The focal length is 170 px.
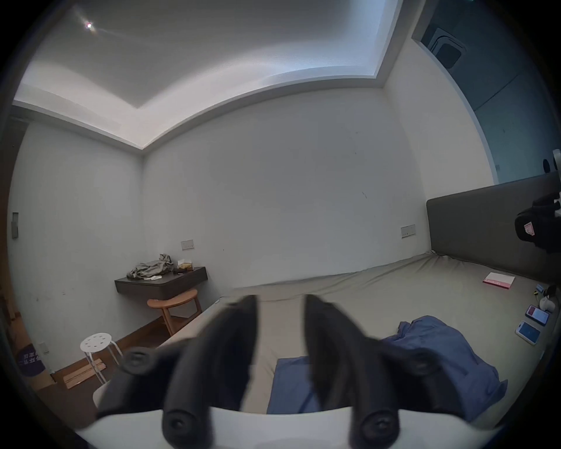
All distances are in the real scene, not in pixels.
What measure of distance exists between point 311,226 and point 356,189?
1.688 ft

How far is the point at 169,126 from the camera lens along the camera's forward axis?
1.520 metres

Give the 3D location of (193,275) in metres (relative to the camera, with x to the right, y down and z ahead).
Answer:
(-0.810, 0.470, 1.365)

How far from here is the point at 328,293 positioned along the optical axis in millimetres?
1035

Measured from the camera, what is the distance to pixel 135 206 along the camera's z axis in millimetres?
1606

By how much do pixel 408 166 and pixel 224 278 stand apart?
6.987 feet

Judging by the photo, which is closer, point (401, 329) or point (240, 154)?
point (401, 329)

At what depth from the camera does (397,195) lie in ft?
4.170

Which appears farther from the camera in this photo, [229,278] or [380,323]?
[229,278]

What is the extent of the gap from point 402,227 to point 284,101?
1.703 m

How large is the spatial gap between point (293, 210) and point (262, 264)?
1.835ft

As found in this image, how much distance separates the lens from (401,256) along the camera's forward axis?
1.262m

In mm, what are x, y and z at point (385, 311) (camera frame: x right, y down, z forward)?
(523, 430, 653)

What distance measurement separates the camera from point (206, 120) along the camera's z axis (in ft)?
5.020

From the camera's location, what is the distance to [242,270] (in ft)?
4.931

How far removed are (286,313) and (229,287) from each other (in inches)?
33.14

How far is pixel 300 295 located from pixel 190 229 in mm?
1279

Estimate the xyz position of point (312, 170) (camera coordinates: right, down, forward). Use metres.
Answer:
(0.276, -0.480, 1.393)

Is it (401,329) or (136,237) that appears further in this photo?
(136,237)

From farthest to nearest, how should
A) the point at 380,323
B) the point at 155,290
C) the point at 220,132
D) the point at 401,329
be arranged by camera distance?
1. the point at 220,132
2. the point at 155,290
3. the point at 380,323
4. the point at 401,329

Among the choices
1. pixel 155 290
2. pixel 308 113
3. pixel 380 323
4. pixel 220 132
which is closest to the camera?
pixel 380 323

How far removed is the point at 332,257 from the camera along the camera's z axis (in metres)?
1.370

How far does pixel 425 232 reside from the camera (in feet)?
3.990
